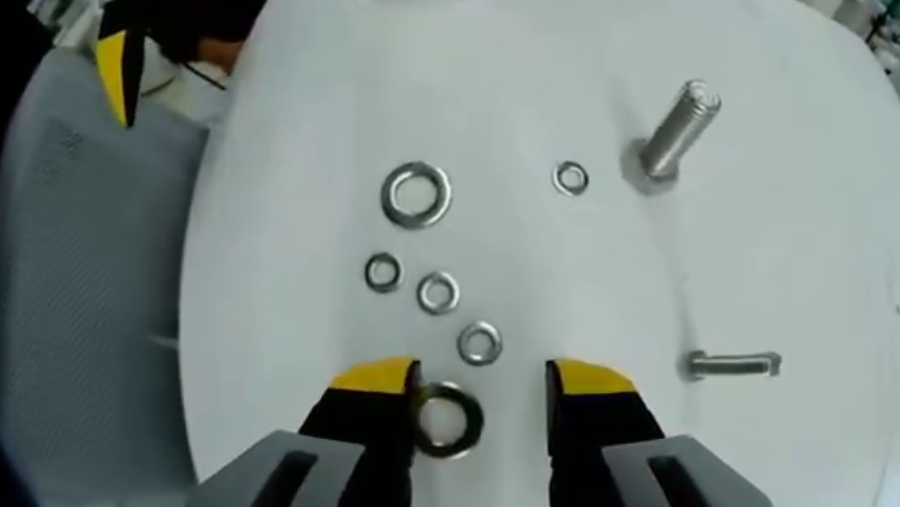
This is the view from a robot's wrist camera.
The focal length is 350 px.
To put a marker next to the small washer seen at [478, 330] on the side farthest from the large bolt seen at [694, 108], should it go on the left or right of the small washer seen at [478, 330] in the photo?
1) right
2) left
2) left
Which way should I push the large bolt seen at [694, 108] to get it closer to the small washer seen at [478, 330]: right or left, from the camera's view?
1) right
2) left
2) left
Which of the small washer seen at [478, 330] or the large bolt seen at [694, 108] would a wiper moving downward from the image's top border reach sooner?
1) the large bolt
2) the small washer
1) the large bolt
